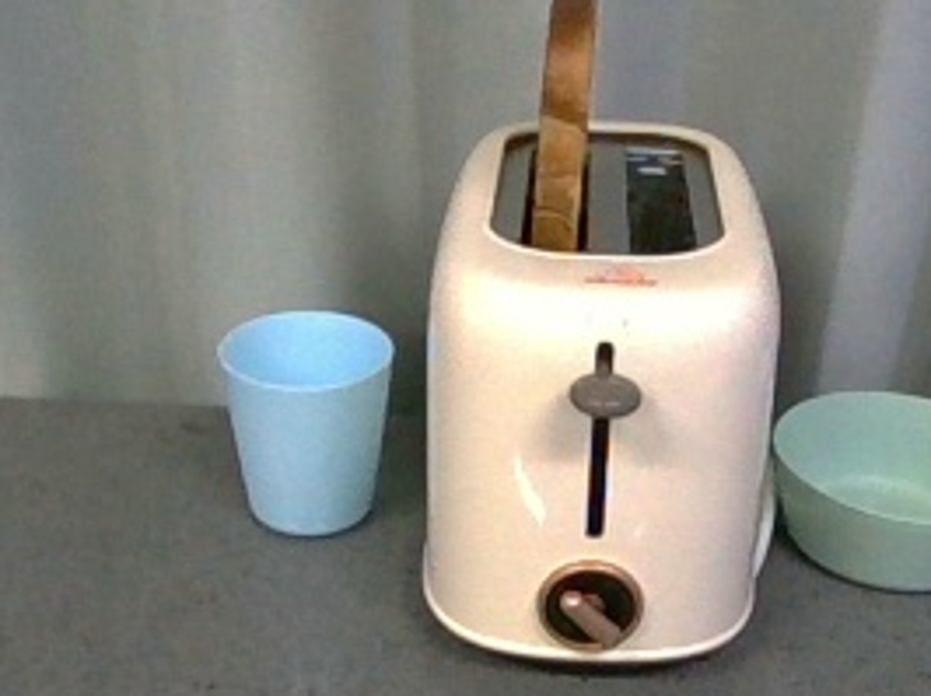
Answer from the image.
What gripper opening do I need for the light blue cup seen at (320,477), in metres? 0.066 m.
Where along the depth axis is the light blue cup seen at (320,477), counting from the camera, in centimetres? 62.5 cm.
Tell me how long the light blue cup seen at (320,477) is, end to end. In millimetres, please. 106 mm.
